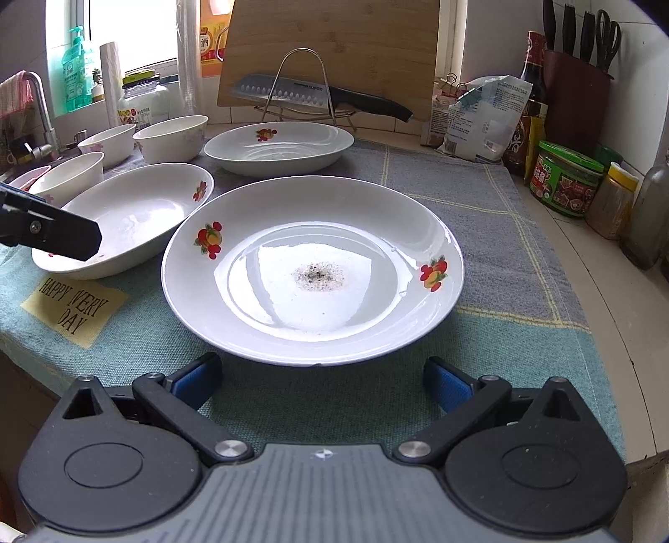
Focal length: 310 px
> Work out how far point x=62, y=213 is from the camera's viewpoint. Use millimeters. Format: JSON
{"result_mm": 92}
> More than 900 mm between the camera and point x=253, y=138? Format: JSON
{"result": false}
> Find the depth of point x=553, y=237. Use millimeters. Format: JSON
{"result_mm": 270}
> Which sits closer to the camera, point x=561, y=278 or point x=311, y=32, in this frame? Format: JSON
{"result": "point x=561, y=278"}
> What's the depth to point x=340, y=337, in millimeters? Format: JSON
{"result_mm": 162}
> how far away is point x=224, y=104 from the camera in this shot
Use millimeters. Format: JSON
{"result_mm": 459}
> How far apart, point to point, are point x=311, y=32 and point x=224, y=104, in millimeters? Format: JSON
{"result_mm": 196}
